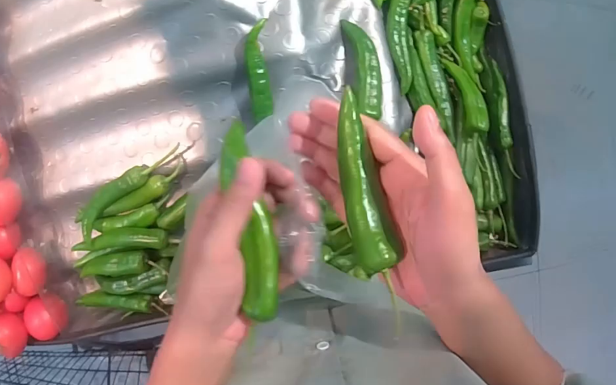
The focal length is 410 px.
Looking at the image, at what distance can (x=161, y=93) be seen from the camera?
1.530ft

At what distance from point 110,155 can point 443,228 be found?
439mm

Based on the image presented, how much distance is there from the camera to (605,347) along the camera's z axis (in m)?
1.375

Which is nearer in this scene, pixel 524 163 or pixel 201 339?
pixel 201 339

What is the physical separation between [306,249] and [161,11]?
0.336 m

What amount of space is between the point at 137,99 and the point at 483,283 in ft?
1.429

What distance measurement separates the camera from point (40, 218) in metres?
0.511

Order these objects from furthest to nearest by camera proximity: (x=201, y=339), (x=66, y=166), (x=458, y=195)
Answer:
(x=66, y=166)
(x=201, y=339)
(x=458, y=195)

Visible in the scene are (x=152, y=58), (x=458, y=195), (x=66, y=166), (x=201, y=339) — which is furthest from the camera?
(x=66, y=166)

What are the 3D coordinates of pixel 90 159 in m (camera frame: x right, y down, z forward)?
(-0.295, -0.055, 0.494)

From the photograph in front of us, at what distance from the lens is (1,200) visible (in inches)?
16.79

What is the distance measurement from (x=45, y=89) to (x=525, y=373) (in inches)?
24.89

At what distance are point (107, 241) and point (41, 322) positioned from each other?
182 mm

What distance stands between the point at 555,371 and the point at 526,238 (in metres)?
0.273

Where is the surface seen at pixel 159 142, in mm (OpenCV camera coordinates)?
(-187, -69, 489)

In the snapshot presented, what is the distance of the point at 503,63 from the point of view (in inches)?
21.49

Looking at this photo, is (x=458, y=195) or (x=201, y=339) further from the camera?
(x=201, y=339)

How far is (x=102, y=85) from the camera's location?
1.478 feet

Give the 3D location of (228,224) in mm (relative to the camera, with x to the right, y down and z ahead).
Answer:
(-47, 18, 237)

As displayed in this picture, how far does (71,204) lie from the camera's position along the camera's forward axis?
0.512 metres

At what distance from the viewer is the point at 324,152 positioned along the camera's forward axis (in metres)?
0.292

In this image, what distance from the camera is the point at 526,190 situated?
1.741ft

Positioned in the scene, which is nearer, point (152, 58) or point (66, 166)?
point (152, 58)
